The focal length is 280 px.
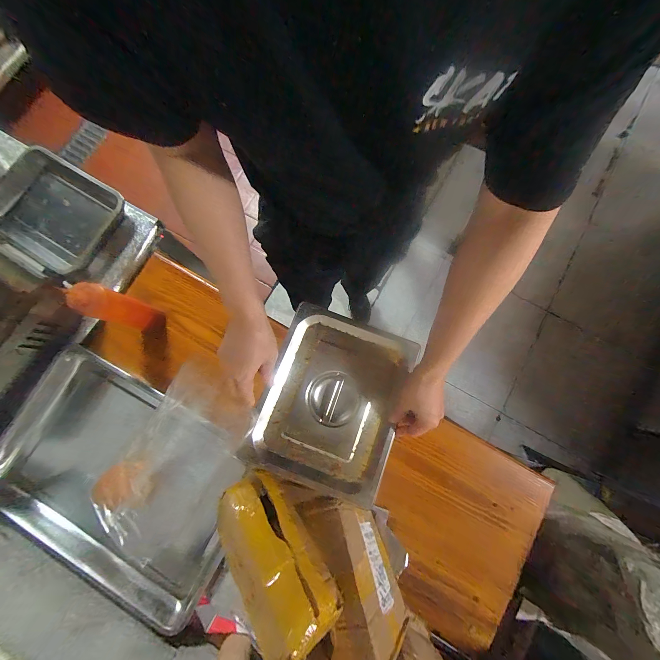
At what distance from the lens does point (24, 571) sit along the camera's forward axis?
0.579 metres

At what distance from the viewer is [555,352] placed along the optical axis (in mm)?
1479

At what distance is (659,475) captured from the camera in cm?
100.5

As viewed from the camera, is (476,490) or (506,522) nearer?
(506,522)

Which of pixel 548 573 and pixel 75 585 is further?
pixel 548 573

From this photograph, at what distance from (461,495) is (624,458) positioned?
0.889m

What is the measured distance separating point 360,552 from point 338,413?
23.6 cm

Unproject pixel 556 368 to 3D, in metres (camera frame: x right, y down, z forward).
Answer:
(1.172, 0.200, 1.451)

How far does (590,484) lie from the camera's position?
3.708 feet

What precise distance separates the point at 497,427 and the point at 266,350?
148.1cm

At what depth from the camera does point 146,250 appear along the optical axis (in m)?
0.794

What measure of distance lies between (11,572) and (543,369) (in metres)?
2.019

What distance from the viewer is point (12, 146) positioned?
2.758ft

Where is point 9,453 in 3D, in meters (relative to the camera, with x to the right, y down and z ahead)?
(-0.752, 0.288, 0.655)

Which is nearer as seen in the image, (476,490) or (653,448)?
(476,490)

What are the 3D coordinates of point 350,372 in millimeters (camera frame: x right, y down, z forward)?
(41, 87, 570)

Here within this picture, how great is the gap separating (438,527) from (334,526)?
1.351 feet

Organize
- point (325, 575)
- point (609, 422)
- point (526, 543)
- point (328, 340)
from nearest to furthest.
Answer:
1. point (325, 575)
2. point (328, 340)
3. point (526, 543)
4. point (609, 422)

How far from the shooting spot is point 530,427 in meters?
1.392

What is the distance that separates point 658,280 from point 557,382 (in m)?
0.685

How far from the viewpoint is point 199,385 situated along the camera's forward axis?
49.0cm

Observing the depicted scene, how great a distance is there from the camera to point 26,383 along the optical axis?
0.679 metres

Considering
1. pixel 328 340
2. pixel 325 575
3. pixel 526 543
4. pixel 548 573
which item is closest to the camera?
pixel 325 575
